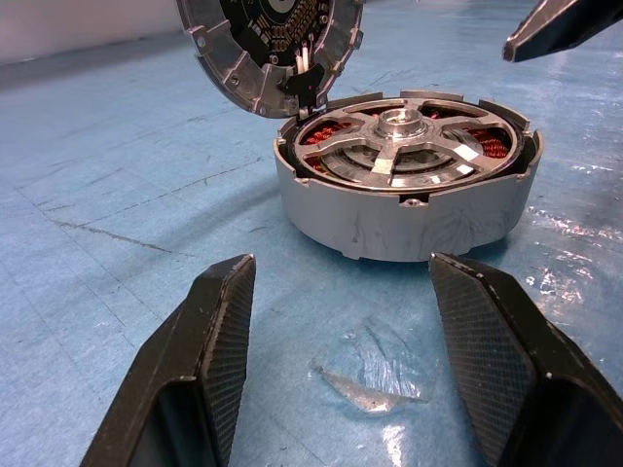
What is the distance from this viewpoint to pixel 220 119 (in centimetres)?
26.5

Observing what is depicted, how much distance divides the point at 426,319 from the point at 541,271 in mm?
45

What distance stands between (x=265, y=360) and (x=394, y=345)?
0.04 meters

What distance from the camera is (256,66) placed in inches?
5.48

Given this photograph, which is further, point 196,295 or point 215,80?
point 215,80

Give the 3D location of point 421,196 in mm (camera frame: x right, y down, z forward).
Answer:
(31, -11, 108)

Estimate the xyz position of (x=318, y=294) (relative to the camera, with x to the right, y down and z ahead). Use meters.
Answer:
(0.002, 0.019, 0.124)

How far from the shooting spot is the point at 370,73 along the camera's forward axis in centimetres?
33.1

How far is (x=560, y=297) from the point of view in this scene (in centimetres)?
11.6

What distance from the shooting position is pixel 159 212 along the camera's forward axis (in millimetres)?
172

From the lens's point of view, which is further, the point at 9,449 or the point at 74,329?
the point at 74,329

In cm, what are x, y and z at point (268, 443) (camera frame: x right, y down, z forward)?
(-1.0, 4.8, 8.8)

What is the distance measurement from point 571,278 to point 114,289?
153 mm

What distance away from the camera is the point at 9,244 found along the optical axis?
0.16 metres

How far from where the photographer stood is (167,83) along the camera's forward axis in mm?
357

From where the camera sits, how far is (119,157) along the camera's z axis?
0.23m

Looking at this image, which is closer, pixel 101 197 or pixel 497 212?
pixel 497 212

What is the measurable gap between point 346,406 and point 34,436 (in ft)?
0.25

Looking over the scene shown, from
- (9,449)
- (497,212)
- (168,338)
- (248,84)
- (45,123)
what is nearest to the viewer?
(168,338)

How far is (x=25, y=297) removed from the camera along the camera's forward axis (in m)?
0.13

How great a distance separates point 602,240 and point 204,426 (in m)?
0.14

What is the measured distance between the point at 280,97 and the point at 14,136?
0.757 feet

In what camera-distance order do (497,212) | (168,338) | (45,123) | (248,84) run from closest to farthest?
1. (168,338)
2. (497,212)
3. (248,84)
4. (45,123)
